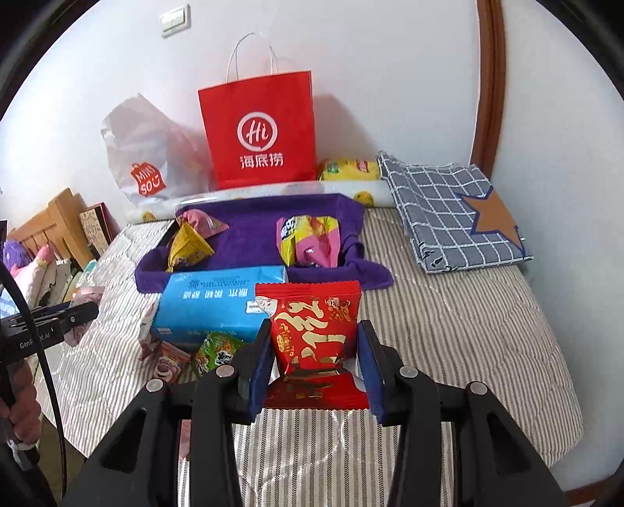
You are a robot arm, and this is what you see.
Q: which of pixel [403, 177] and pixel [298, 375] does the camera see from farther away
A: Pixel [403, 177].
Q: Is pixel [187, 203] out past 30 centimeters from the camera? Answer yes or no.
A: Yes.
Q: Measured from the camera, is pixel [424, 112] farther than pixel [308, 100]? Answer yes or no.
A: Yes.
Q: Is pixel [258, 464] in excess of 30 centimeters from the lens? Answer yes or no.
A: No.
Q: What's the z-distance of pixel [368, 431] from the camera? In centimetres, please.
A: Around 18.6 centimeters.
